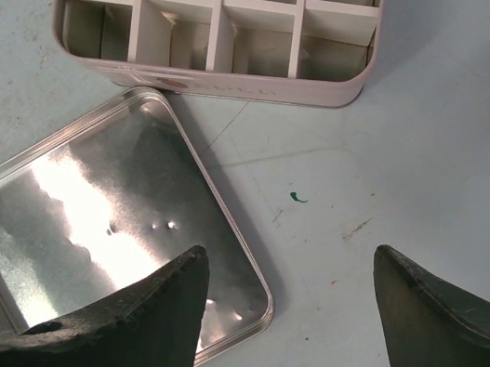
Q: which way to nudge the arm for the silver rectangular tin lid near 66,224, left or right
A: left
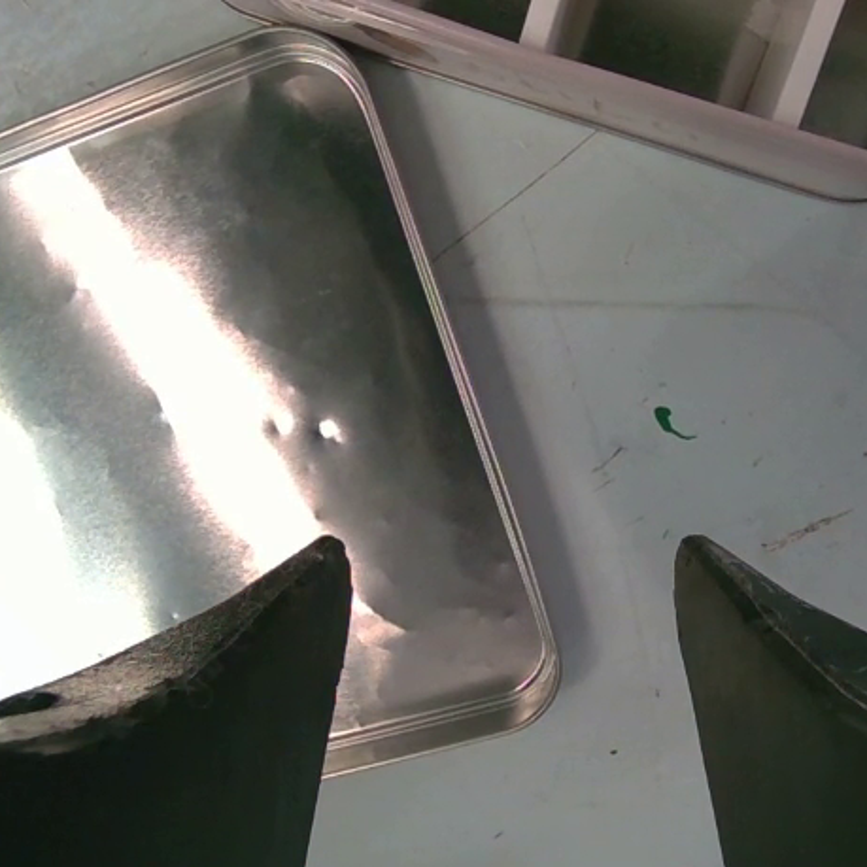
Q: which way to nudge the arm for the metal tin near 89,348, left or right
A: left
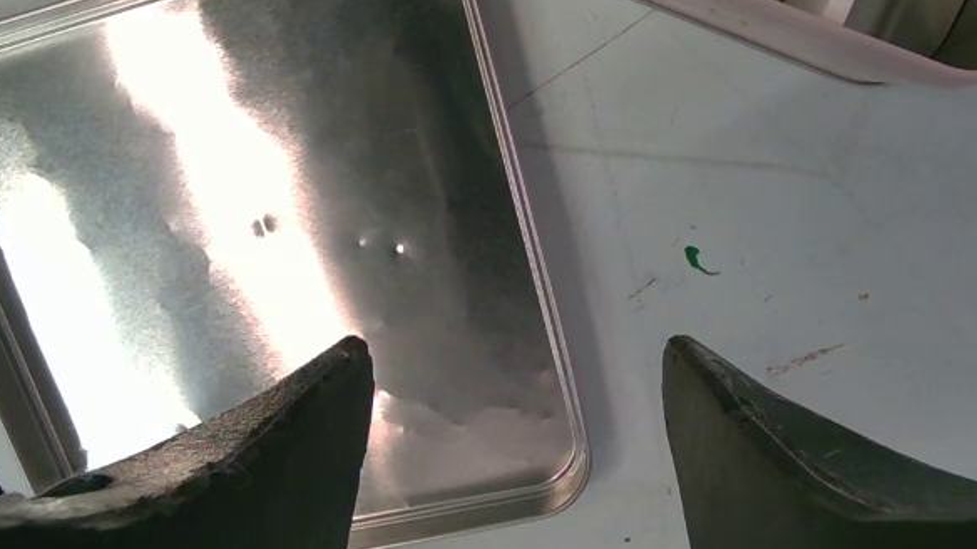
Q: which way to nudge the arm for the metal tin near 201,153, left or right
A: left
